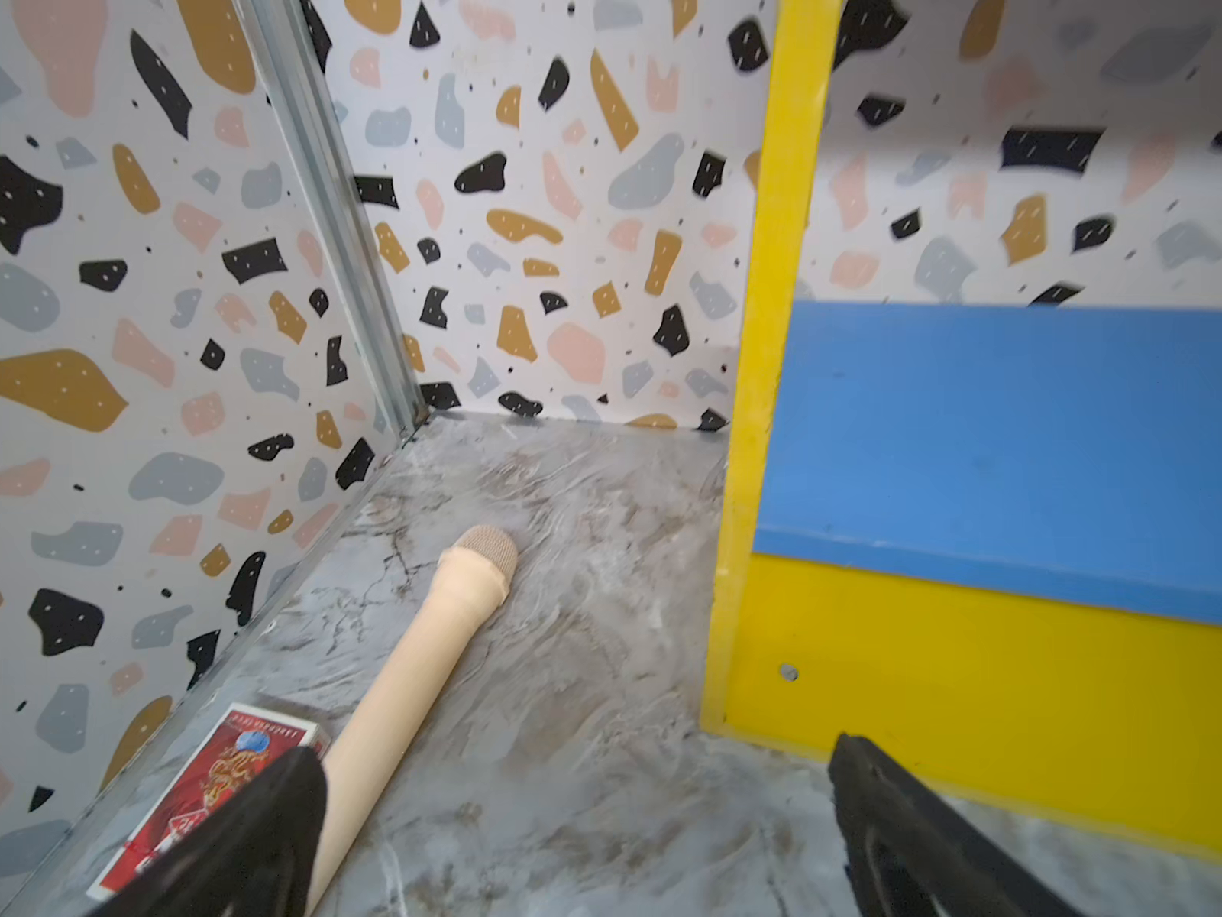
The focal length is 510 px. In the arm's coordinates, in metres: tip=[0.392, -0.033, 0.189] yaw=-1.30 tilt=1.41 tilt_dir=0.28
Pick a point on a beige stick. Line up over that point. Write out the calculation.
Beige stick: at (478, 565)
Where the gripper would land: below the picture
Gap right in the picture ≈ -0.065 m
Gap up in the picture ≈ 0.184 m
Picture right, in the arm's axes = (cos(yaw), sin(yaw)) = (cos(-1.30), sin(-1.30)) = (0.267, -0.964)
Picture up, in the arm's axes = (-sin(yaw), cos(yaw)) = (0.964, 0.267)
Move = gap right * picture right + gap up * picture up = -0.065 * (0.267, -0.964) + 0.184 * (0.964, 0.267) = (0.160, 0.112) m
Goal = tip + move = (0.392, -0.033) + (0.160, 0.112) = (0.552, 0.079) m
Length of the move = sqrt(0.160^2 + 0.112^2) = 0.195 m
Lined up before moving (within 0.02 m)? 0.195 >= 0.02, so no
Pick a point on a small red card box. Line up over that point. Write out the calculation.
Small red card box: at (254, 733)
Where the gripper would land: below the picture
Gap right in the picture ≈ -0.181 m
Gap up in the picture ≈ 0.107 m
Picture right, in the arm's axes = (cos(yaw), sin(yaw)) = (cos(-1.30), sin(-1.30)) = (0.267, -0.964)
Picture up, in the arm's axes = (-sin(yaw), cos(yaw)) = (0.964, 0.267)
Move = gap right * picture right + gap up * picture up = -0.181 * (0.267, -0.964) + 0.107 * (0.964, 0.267) = (0.055, 0.203) m
Goal = tip + move = (0.392, -0.033) + (0.055, 0.203) = (0.447, 0.170) m
Length of the move = sqrt(0.055^2 + 0.203^2) = 0.210 m
Lined up before moving (within 0.02 m)? 0.210 >= 0.02, so no
